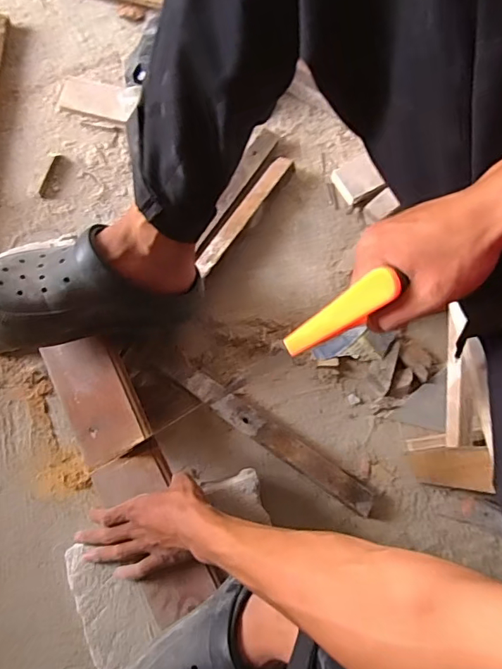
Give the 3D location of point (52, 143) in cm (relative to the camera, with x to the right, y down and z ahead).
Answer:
(-31.2, -29.6, 71.7)

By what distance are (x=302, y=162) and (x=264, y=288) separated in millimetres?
210

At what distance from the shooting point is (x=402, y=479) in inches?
25.40

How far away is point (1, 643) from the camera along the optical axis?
53.2 centimetres

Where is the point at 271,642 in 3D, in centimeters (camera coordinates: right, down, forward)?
(1.6, 27.6, 40.6)

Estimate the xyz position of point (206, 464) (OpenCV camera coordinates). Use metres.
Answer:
(-0.063, 0.178, 0.622)

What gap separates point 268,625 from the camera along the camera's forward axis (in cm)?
41.3

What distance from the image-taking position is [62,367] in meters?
0.548

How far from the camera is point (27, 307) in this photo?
480 millimetres

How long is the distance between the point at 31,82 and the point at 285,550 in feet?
2.577

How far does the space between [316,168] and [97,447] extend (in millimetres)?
525

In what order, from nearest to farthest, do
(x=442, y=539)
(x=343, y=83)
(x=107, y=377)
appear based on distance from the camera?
1. (x=343, y=83)
2. (x=107, y=377)
3. (x=442, y=539)

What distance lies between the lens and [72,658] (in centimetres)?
54.2

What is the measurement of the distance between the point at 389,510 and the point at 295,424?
163mm

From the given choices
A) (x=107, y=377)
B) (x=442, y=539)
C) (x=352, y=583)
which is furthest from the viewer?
(x=442, y=539)

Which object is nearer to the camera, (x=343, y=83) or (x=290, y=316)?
(x=343, y=83)

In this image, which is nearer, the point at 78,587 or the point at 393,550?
the point at 393,550

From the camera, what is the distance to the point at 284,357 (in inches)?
26.36

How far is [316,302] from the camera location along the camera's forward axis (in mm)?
700

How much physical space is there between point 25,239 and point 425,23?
56.4 cm

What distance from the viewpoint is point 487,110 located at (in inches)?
13.24

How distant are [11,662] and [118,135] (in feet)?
2.480

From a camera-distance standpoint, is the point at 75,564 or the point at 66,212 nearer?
the point at 75,564
